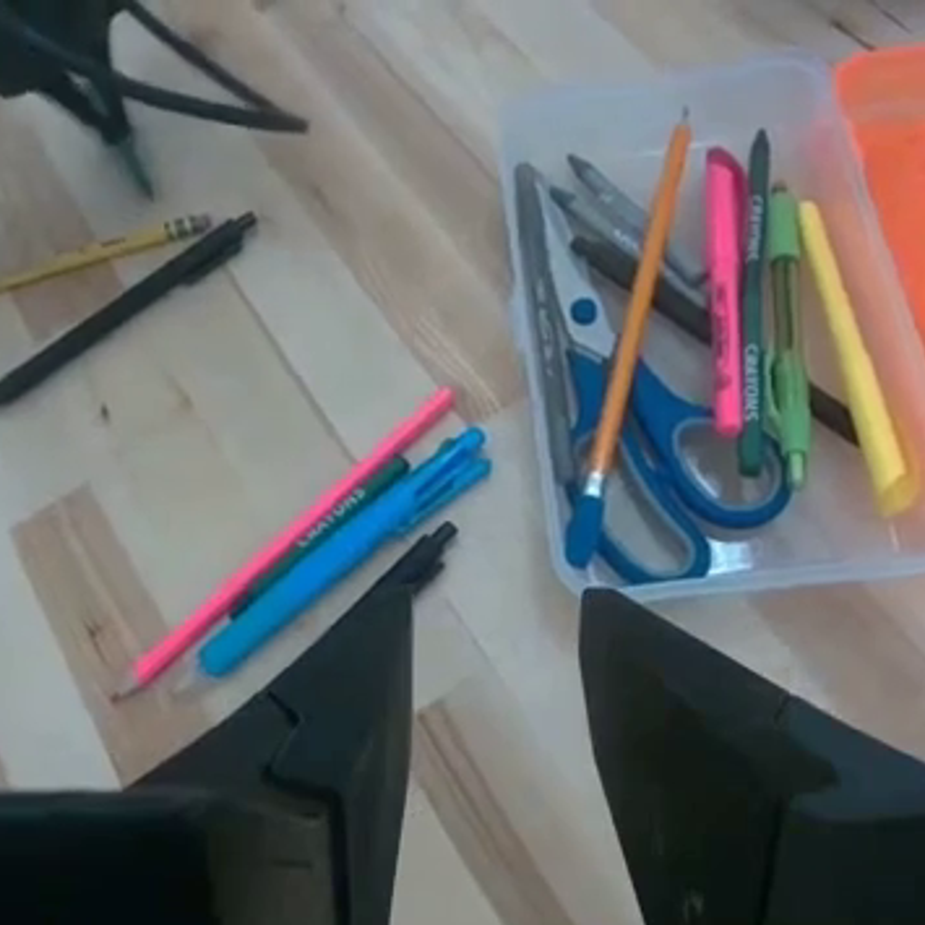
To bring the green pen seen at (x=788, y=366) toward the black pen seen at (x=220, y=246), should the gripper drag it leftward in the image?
yes
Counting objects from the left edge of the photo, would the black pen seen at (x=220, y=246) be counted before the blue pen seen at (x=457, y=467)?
yes
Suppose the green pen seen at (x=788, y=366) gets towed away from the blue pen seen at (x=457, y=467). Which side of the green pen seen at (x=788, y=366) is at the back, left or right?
left
